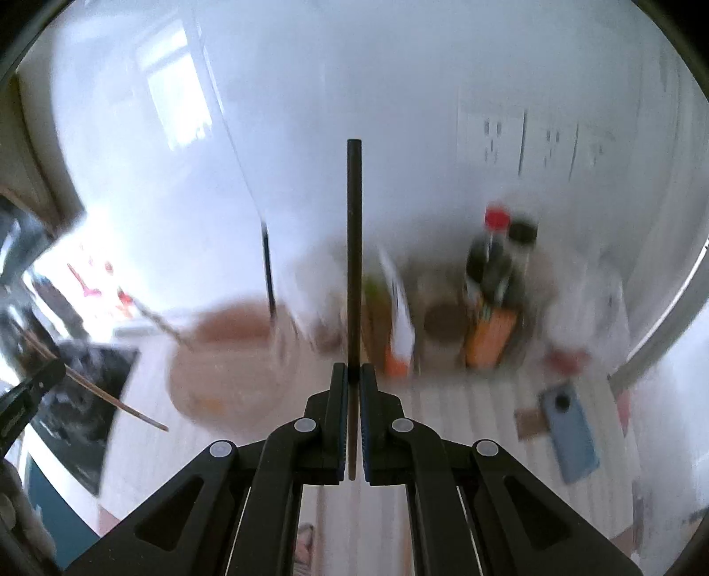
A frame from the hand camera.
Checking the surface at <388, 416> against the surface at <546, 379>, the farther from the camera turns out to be the surface at <546, 379>.
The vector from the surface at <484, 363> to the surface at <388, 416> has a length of 31.8cm.
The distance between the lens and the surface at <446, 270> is 39.9cm.
